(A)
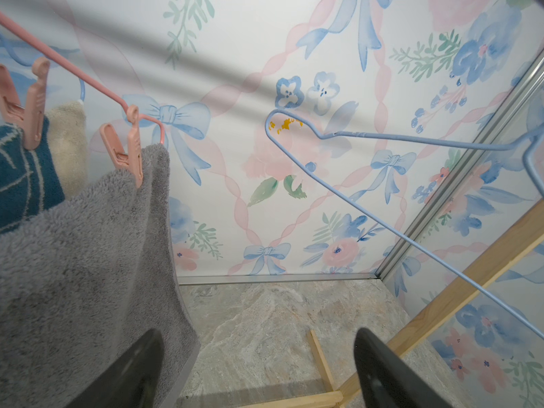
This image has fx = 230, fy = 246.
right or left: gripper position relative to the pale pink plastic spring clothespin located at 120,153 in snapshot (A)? right
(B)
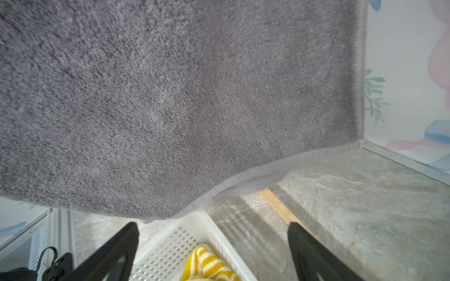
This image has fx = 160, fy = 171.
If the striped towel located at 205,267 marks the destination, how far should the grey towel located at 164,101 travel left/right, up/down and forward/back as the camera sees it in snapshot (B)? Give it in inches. right by 0.8 inches, down by 9.0 inches and forward by 6.0 inches
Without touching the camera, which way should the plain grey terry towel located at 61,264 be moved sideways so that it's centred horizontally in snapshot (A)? right
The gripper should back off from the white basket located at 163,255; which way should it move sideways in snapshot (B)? right
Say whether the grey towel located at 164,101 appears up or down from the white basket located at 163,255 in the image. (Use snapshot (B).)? up
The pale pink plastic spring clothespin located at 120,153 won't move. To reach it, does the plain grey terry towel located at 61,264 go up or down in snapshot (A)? up
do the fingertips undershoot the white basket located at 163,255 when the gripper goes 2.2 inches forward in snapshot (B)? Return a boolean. true
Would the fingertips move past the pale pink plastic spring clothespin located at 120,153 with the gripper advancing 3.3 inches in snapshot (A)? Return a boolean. false
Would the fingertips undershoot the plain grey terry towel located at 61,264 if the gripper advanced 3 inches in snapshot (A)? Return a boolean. false
